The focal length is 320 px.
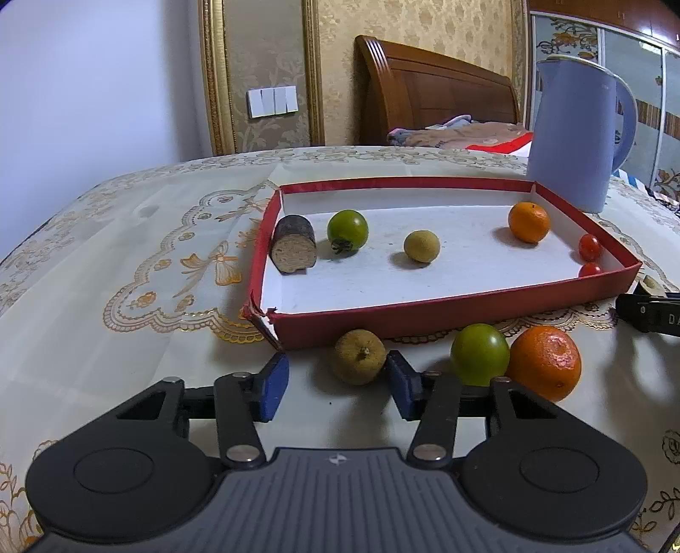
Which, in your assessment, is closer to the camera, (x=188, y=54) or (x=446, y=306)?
(x=446, y=306)

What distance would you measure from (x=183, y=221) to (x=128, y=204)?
17.5 centimetres

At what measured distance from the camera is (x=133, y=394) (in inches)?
5.91

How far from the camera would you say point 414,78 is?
1.171 metres

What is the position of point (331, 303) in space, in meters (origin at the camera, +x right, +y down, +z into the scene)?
(-0.004, 0.014, 0.213)

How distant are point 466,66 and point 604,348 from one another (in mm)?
1934

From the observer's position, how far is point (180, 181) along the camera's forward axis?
47.8cm

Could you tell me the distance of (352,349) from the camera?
0.485ft

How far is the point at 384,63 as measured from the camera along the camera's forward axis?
1.031m

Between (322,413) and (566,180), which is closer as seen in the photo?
(322,413)

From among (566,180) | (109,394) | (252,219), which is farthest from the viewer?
(566,180)

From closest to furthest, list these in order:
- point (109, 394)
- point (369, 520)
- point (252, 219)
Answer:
point (369, 520) < point (109, 394) < point (252, 219)

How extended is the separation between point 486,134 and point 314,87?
85.1cm

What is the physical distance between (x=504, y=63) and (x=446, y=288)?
275.7cm

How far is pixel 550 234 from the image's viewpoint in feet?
0.949

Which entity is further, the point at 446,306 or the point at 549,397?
the point at 446,306

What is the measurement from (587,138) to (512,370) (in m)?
0.404

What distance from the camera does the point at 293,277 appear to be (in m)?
0.237

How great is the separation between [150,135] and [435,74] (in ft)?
4.231

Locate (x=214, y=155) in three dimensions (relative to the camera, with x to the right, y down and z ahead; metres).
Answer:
(-0.352, -0.365, 0.816)

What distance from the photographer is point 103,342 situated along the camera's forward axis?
182mm

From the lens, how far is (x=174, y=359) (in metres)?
0.171

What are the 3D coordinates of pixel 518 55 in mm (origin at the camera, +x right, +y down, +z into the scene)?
(1644, -2046, 1966)
